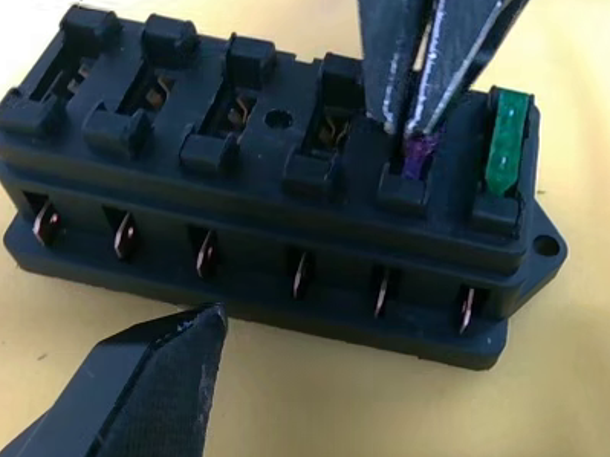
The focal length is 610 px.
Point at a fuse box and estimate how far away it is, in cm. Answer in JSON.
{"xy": [268, 202], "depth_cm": 9.8}
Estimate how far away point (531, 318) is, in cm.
12.2
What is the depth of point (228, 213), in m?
0.102
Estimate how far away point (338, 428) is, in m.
0.110
